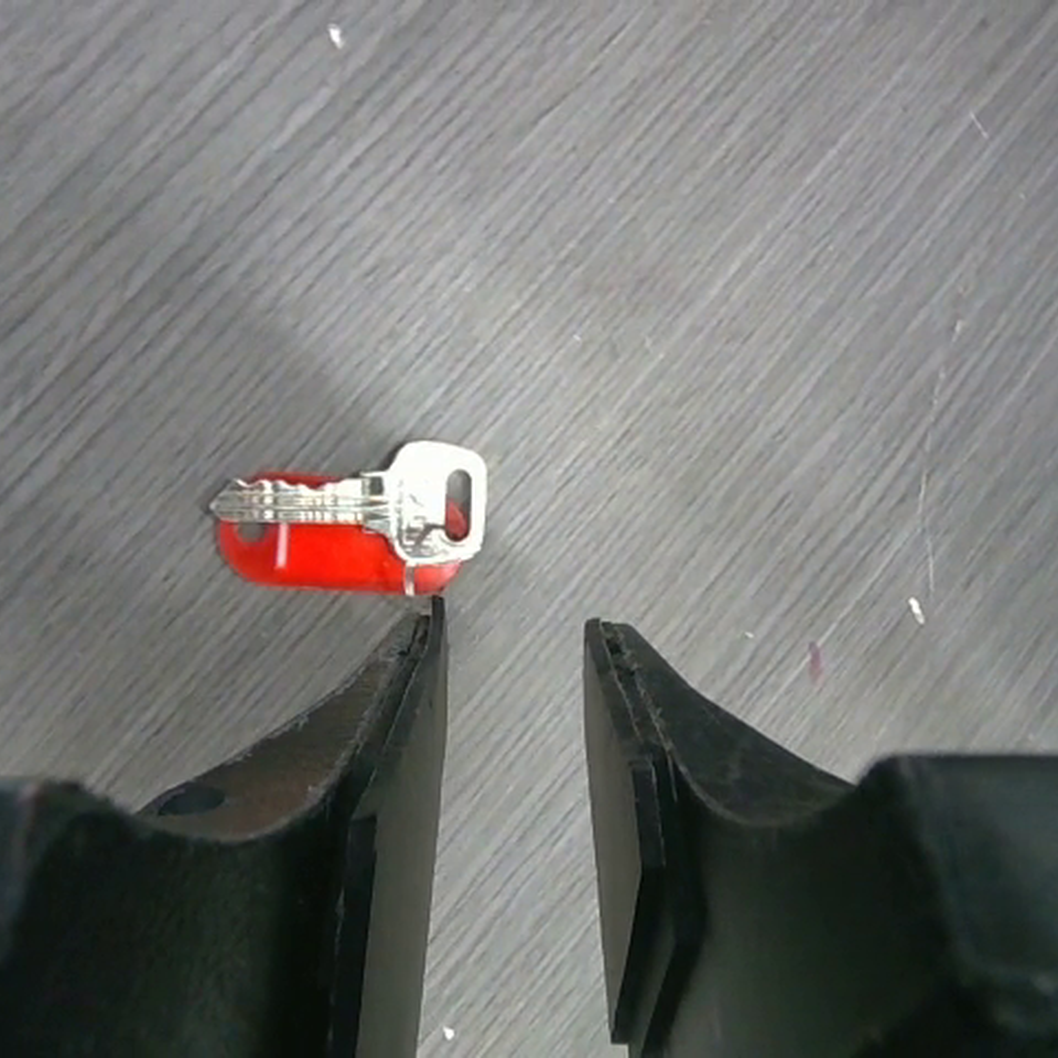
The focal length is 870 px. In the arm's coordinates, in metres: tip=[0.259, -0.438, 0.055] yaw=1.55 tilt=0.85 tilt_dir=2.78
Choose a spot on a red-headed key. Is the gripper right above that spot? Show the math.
Red-headed key: at (389, 530)
Where the gripper would land: (457, 603)
Error right in the image ≈ -0.015 m
Error up in the image ≈ 0.017 m
Image right, in the arm's axes = (cos(yaw), sin(yaw)) = (cos(1.55), sin(1.55)) = (0.021, 1.000)
Image up, in the arm's axes = (-sin(yaw), cos(yaw)) = (-1.000, 0.021)
Move = error right × image right + error up × image up = -0.015 × (0.021, 1.000) + 0.017 × (-1.000, 0.021) = (-0.017, -0.015) m
New position = tip + move = (0.259, -0.438) + (-0.017, -0.015) = (0.242, -0.453) m
Length of the move = √((-0.017)² + (-0.015)²) = 0.023 m
Lined up (within 0.02 m)? 0.023 ≥ 0.02, so no
